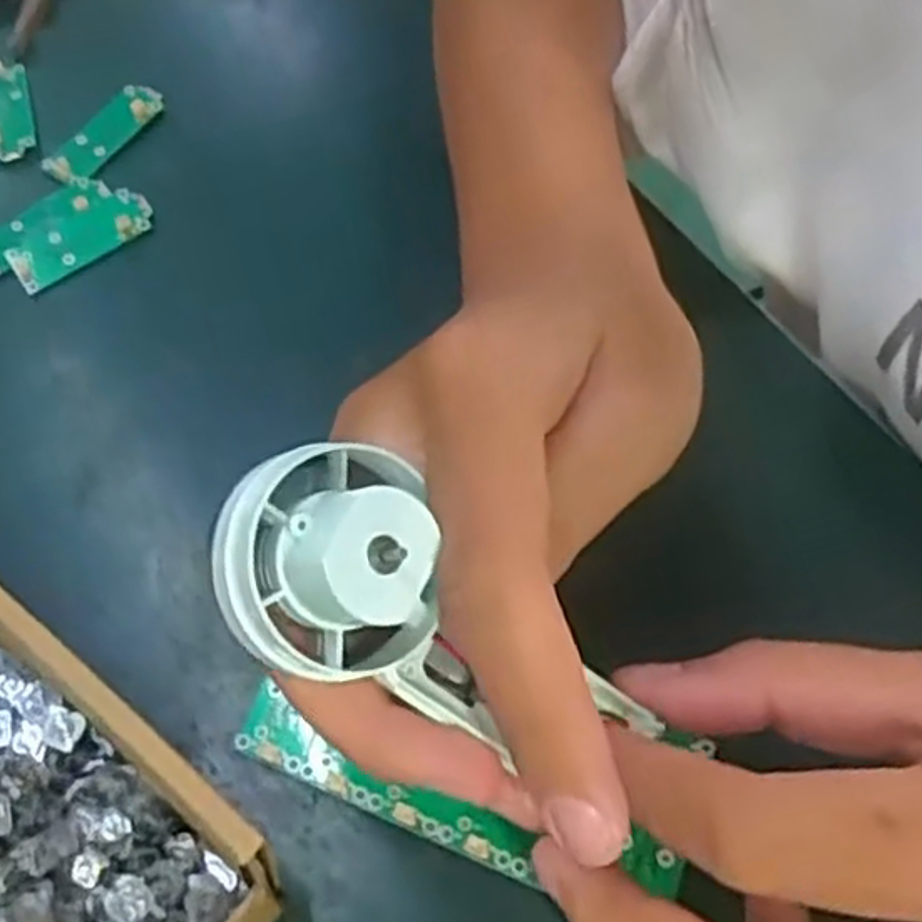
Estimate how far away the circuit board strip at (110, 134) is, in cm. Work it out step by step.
Edges: (56, 180), (156, 90)
Real size: about 5.0 cm
Size in pixels = sqrt((156 - 56)^2 + (180 - 90)^2) = 135 px
Focal length: about 1060 px
Distance = focal length * real size / size in pixels = 1060 * 5.0 / 135 = 39.3 cm
